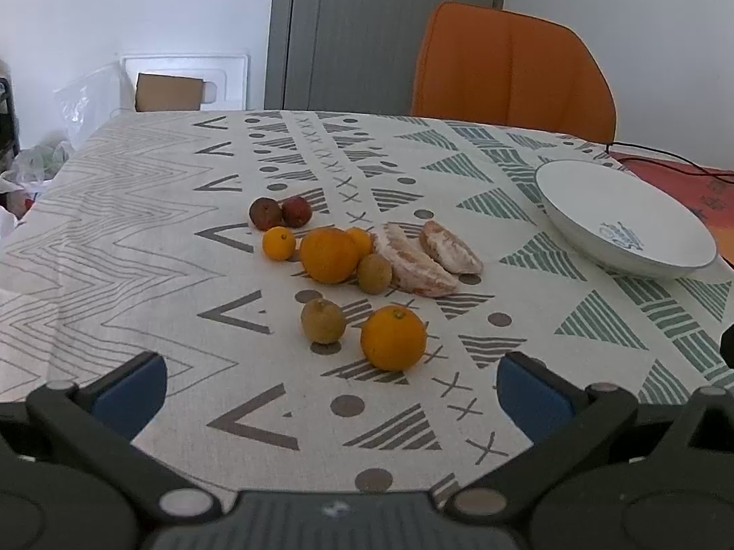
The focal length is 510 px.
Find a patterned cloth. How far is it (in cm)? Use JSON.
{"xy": [177, 259], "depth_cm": 34.9}
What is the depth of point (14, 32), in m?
1.457
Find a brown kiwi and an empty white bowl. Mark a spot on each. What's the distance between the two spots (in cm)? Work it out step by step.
Brown kiwi: at (322, 321), depth ≈ 29.3 cm
Empty white bowl: at (623, 218), depth ≈ 48.3 cm
Gap in the image plane ≈ 32.6 cm
Depth gap = 48.3 - 29.3 = 19.0 cm
Distance = √(gap in the image plane² + depth gap²) = √(32.6² + 19.0²) = 37.7 cm
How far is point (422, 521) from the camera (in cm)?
5.6
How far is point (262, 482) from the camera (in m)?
0.212
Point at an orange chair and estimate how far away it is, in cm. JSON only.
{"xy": [512, 73], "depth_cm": 94.5}
